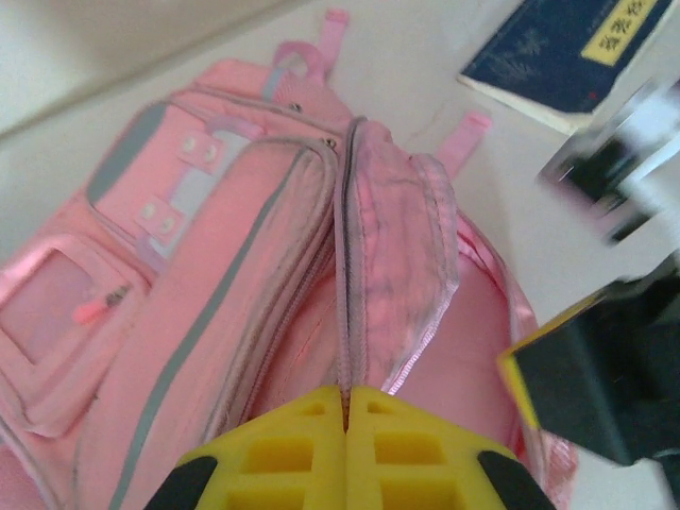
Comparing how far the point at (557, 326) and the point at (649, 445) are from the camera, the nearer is the point at (649, 445).
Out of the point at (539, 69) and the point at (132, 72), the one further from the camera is the point at (132, 72).
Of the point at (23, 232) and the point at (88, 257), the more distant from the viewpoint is the point at (23, 232).
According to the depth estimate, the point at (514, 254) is 34.4 centimeters from the camera.
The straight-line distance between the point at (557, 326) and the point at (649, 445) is 4.7 centimeters.
